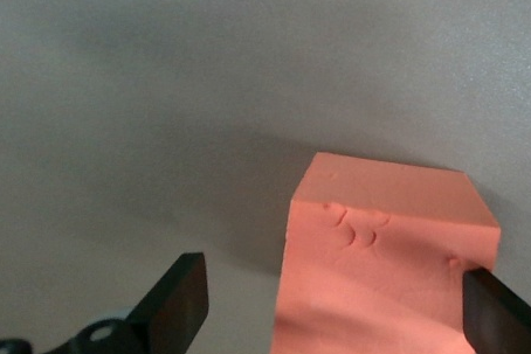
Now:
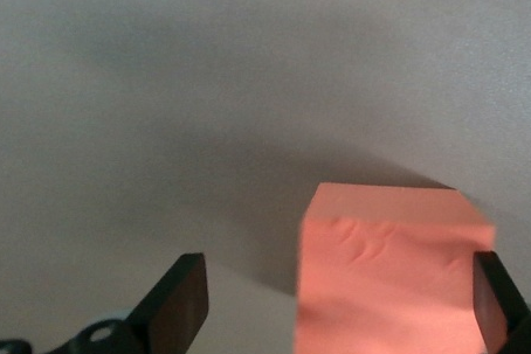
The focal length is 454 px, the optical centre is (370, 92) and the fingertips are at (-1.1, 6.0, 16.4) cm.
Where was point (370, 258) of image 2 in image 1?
[359, 251]
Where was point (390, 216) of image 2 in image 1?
[386, 204]
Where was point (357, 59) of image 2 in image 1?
[364, 33]
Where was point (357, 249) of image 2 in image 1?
[346, 240]
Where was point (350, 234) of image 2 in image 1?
[340, 222]
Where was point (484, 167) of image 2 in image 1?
[495, 149]
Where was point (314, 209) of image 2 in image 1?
[305, 189]
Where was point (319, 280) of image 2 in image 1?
[302, 278]
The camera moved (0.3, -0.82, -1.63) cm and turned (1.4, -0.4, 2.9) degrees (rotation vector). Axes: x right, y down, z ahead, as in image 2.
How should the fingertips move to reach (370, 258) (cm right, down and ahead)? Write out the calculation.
Same point in image 1: (359, 251)
Lens distortion: small
Corrected for the turn = (359, 251) rotated by (-1.4, 0.4, -2.9) degrees = (370, 264)
Shift in y = 264 - 258 = 6 px, too small to triangulate
Depth by eye ≈ 14.5 cm
Right of the camera = (x - centre x) · depth / focal length = (370 - 370) · 14.5 / 454 = 0.0 cm
Down from the camera = (y - centre y) · depth / focal length = (258 - 92) · 14.5 / 454 = 5.3 cm
Offset = (right, down, depth) - fingertips = (0.0, 5.3, 14.5) - (-1.1, 6.0, 16.4) = (1.1, -0.7, -1.9) cm
Between the fingers? yes
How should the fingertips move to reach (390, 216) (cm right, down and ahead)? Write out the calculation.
Same point in image 1: (386, 204)
Lens distortion: small
Corrected for the turn = (386, 204) rotated by (-1.4, 0.4, -2.9) degrees = (395, 215)
Shift in x = 395 - 390 = 5 px, too small to triangulate
Depth by eye ≈ 15.3 cm
Right of the camera = (x - centre x) · depth / focal length = (390 - 370) · 15.3 / 454 = 0.7 cm
Down from the camera = (y - centre y) · depth / focal length = (216 - 92) · 15.3 / 454 = 4.2 cm
Offset = (right, down, depth) - fingertips = (0.7, 4.2, 15.3) - (-1.1, 6.0, 16.4) = (1.8, -1.8, -1.1) cm
Between the fingers? no
